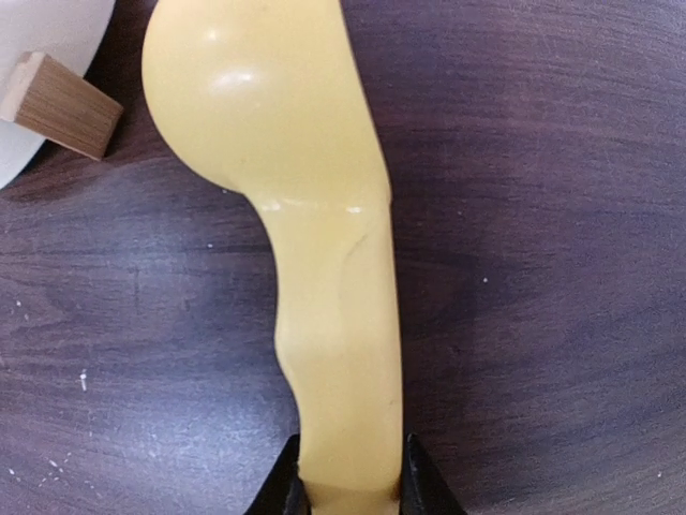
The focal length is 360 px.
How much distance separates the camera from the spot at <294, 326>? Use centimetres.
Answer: about 6.3cm
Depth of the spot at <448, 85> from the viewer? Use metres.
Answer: about 0.100m
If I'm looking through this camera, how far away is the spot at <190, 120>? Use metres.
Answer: about 0.060m
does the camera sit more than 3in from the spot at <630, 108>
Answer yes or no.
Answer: yes
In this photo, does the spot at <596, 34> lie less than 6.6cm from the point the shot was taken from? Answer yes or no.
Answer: no
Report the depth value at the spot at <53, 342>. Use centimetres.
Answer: about 10.7cm
